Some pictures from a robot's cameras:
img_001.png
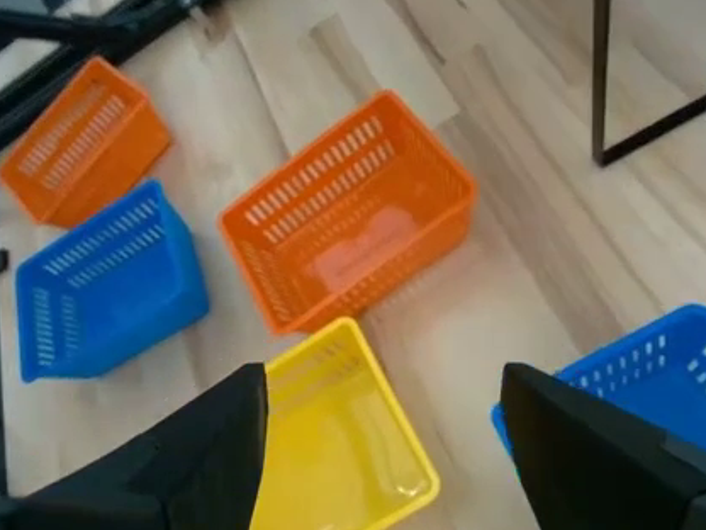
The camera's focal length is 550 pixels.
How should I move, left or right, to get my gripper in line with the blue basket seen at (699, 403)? right
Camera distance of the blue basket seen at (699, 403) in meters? 0.289
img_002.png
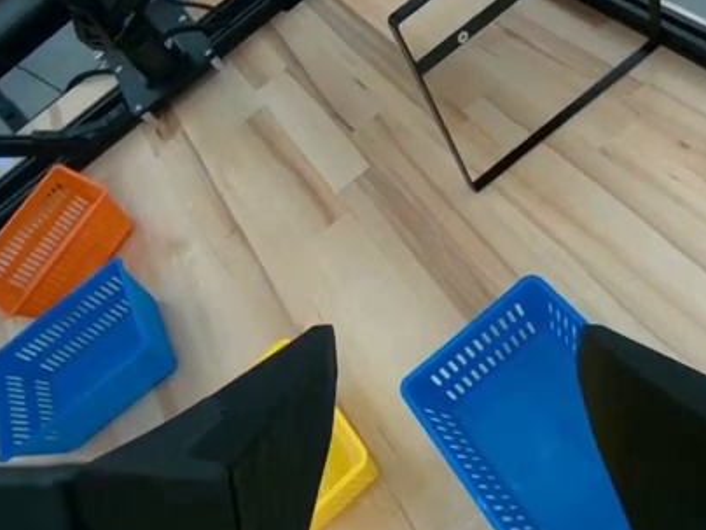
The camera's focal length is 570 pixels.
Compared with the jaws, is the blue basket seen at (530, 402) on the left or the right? right
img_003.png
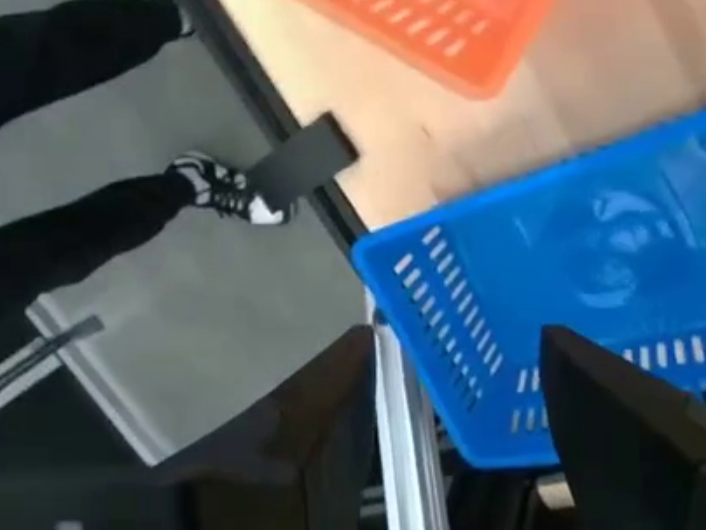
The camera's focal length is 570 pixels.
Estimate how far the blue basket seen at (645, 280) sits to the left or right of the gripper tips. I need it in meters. 0.088 to the right
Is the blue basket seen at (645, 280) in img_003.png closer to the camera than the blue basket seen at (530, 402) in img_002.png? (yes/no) Yes.
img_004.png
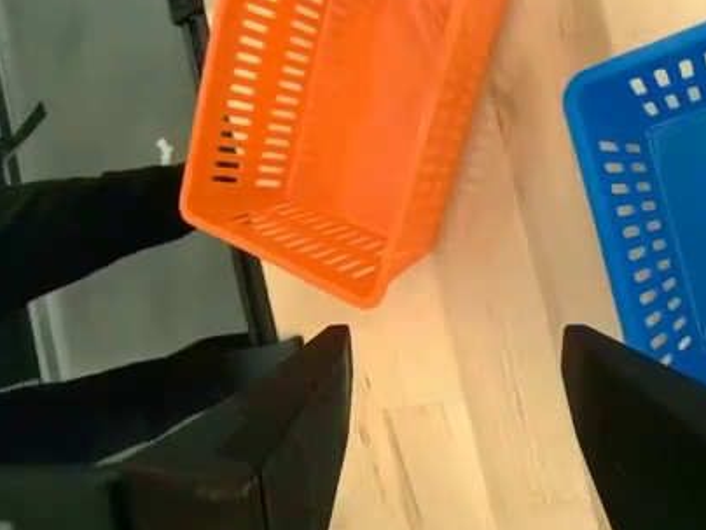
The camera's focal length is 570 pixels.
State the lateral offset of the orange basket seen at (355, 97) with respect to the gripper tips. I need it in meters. 0.038 to the left
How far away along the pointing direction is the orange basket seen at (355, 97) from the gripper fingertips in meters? 0.187
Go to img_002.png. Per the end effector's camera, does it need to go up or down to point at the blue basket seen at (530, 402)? down
